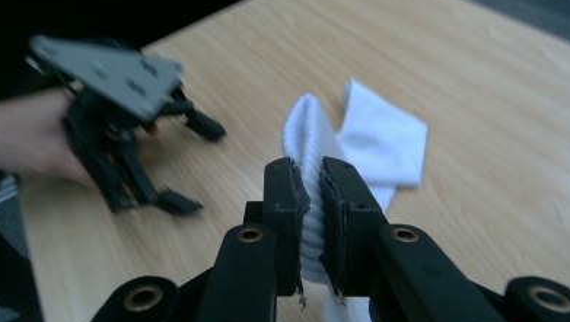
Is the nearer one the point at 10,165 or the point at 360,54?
the point at 10,165

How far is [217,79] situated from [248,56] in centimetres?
5.5

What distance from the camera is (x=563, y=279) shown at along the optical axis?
0.767 feet

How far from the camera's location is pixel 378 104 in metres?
0.32

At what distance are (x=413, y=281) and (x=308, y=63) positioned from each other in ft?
1.20

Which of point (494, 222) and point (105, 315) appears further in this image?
point (494, 222)

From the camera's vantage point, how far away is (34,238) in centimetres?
29.3

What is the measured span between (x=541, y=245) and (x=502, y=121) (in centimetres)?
12.8

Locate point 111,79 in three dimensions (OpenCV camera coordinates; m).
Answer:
(-0.115, -0.054, 0.208)

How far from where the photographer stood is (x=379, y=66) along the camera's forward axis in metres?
0.38

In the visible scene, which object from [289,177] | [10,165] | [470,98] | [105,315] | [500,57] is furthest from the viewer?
[500,57]

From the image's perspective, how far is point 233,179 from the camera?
0.31 meters

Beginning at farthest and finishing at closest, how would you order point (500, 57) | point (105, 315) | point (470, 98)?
point (500, 57), point (470, 98), point (105, 315)

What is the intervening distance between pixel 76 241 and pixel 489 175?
0.38m

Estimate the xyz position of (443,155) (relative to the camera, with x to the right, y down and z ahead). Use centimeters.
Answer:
(15.1, -0.5, 30.3)

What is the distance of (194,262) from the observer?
0.27m

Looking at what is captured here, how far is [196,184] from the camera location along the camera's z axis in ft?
1.01

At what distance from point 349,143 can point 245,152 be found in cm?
10.4

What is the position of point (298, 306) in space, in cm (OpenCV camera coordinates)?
(1.0, 11.1, 23.8)

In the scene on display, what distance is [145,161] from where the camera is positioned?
1.088 feet

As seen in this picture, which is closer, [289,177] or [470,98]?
[289,177]

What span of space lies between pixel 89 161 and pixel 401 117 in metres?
0.28

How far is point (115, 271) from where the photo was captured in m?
0.27
